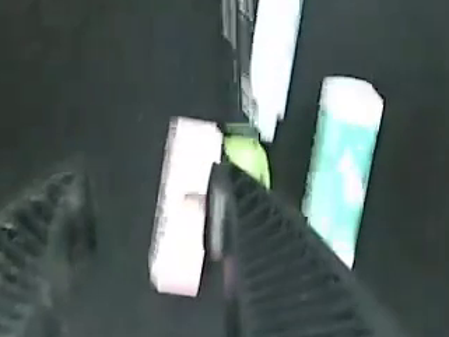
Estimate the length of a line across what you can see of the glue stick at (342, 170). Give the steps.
Physical size ≈ 2.3 cm
Opposite edges: (310, 164), (369, 176)
Apparent size = √((369 - 310)² + (176 - 164)²) = 60 px
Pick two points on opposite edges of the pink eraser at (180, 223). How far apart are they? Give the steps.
Physical size ≈ 6.9 cm
Opposite edges: (169, 294), (198, 119)
Apparent size = √((198 - 169)² + (294 - 119)²) = 177 px
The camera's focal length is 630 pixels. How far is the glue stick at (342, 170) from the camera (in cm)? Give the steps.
Depth = focal length × physical size / apparent size = 630 × 2.3 / 60 = 24.1 cm
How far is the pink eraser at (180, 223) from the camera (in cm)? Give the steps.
Depth = focal length × physical size / apparent size = 630 × 6.9 / 177 = 24.6 cm
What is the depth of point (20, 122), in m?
0.247
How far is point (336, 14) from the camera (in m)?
0.271
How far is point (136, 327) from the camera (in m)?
0.244
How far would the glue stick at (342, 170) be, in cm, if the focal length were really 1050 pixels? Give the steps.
Depth = focal length × physical size / apparent size = 1050 × 2.3 / 60 = 40.2 cm
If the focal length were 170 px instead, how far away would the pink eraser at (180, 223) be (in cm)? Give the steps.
Depth = focal length × physical size / apparent size = 170 × 6.9 / 177 = 6.6 cm
